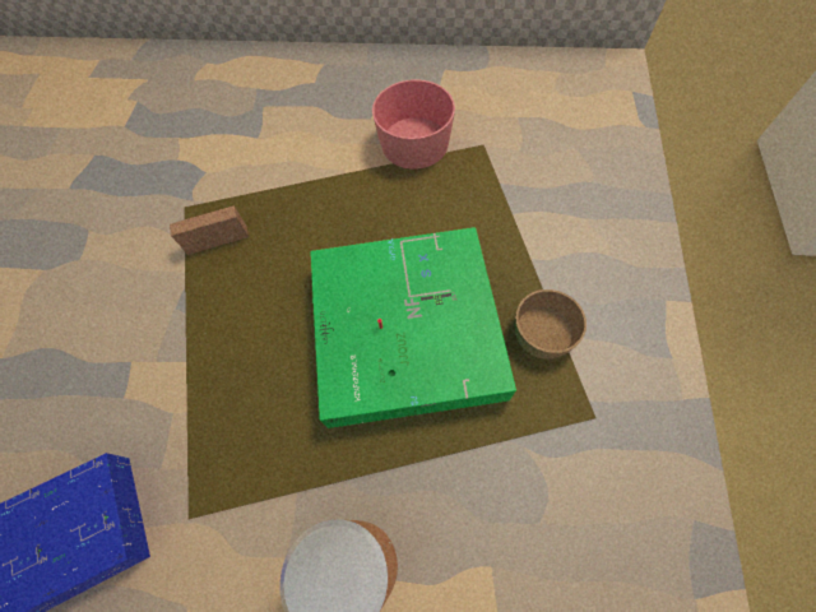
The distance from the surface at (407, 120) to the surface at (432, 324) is 33cm.
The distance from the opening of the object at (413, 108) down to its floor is 5cm.
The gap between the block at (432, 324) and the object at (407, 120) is 13cm.
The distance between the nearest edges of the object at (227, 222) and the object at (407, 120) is 20cm.
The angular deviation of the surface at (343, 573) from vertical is 90 deg.
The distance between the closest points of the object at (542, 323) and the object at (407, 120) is 23cm.
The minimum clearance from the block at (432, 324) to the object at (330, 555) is 9cm.
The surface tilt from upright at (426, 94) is 5 deg.
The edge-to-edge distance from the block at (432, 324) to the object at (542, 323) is 2cm.
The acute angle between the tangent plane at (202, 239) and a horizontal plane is 90 deg.
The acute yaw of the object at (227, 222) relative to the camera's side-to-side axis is 18 deg.
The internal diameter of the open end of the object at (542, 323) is 7cm.
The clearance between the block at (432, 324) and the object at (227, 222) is 10cm.
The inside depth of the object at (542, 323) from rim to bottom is 3cm.
